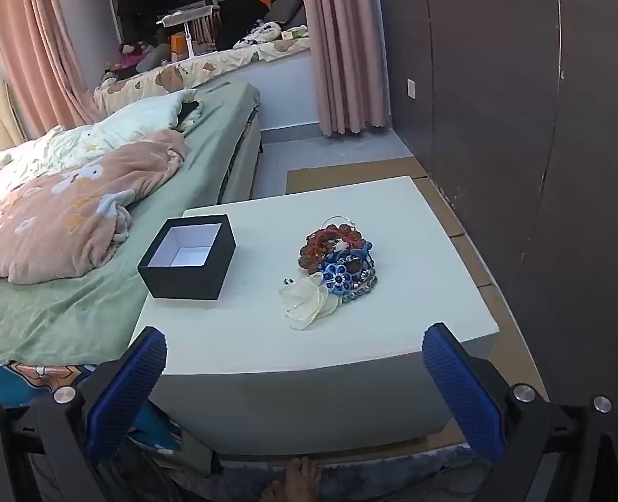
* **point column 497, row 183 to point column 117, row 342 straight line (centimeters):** 99.2
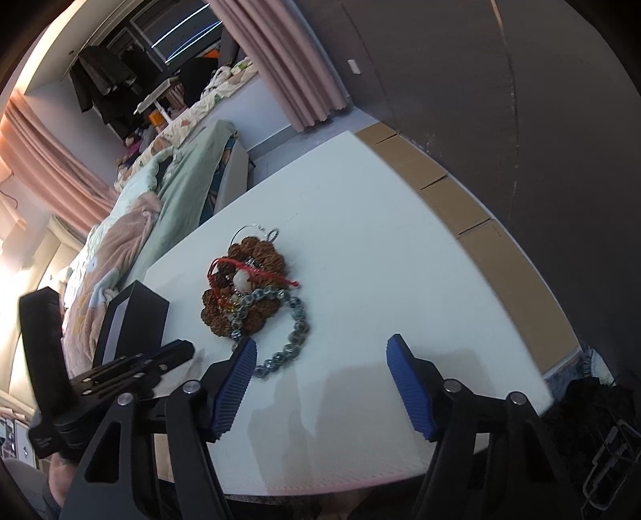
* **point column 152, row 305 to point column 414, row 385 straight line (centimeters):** 30.7
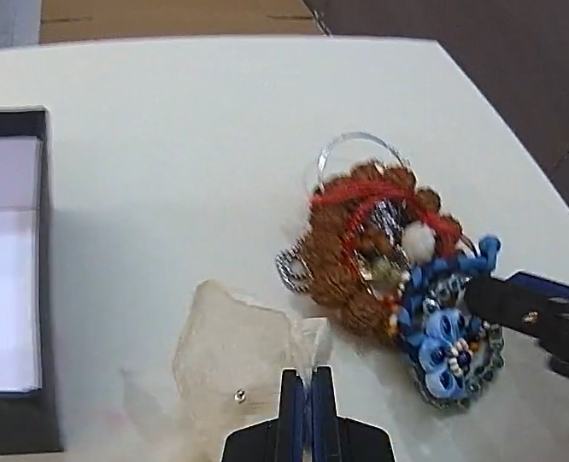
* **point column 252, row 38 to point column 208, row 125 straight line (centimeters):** 10.4
